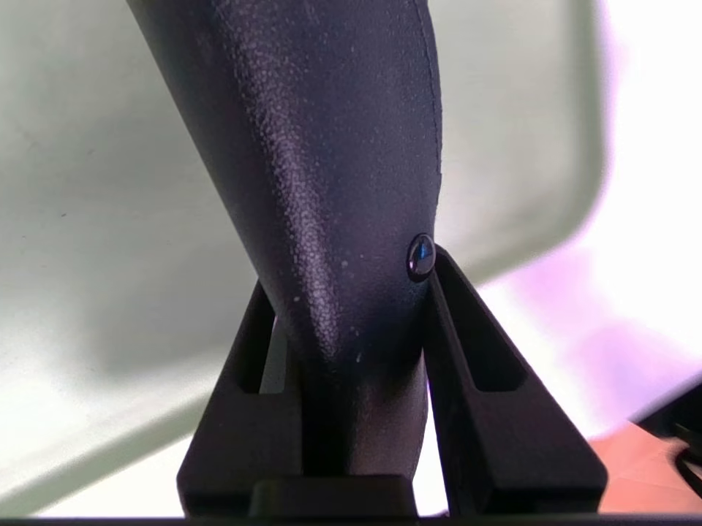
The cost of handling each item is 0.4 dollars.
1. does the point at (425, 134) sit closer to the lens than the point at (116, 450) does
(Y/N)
Y
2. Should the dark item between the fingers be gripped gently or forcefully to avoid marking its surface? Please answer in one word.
Gently
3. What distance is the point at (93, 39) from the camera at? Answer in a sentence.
The point at (93, 39) lies at roughly 5.6 inches from the camera.
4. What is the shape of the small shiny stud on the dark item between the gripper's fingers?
Round and domed
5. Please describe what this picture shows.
A black gripper holds a dark, elongated item with a seam and a shiny stud above a pale tray-like surface, with a bright white and pinkish area to the right.
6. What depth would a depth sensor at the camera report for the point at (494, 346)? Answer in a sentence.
The point at (494, 346) lies at roughly 3.4 inches from the camera.
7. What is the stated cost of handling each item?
0.4 dollars
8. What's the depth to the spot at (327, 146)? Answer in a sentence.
The depth at the spot at (327, 146) is 2.5 inches.
